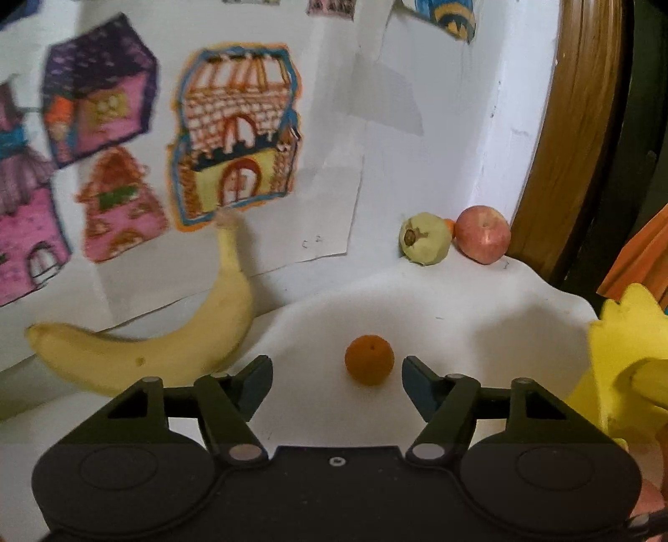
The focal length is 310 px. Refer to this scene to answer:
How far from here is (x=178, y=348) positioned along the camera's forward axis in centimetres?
15.4

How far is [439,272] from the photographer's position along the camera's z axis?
0.304 meters

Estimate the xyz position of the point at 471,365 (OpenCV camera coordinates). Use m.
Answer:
(0.100, 0.058, 0.212)

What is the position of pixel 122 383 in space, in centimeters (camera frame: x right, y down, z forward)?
(-11.3, 5.1, 13.0)

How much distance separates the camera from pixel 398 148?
0.787 feet

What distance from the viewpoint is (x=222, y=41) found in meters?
0.111

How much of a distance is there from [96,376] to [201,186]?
0.118 m

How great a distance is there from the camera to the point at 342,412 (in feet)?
0.571

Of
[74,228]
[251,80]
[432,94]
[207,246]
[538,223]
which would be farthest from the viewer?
[538,223]

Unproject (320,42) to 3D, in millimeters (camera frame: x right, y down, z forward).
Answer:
(-10, -145, 143)

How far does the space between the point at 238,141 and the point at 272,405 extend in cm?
15.1

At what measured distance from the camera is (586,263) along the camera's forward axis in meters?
0.460

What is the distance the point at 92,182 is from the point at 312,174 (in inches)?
5.37

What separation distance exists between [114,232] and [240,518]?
0.485ft

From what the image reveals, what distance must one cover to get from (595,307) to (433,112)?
571mm

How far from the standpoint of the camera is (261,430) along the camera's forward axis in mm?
158

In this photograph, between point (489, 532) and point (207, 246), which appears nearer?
point (489, 532)

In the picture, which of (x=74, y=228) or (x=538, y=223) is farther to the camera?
(x=538, y=223)

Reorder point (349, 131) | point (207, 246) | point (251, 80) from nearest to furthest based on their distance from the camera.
point (251, 80), point (207, 246), point (349, 131)

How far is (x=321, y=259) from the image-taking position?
251 mm

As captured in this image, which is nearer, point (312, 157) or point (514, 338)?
point (312, 157)

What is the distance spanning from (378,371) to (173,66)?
0.202m

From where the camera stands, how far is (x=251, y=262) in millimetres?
204
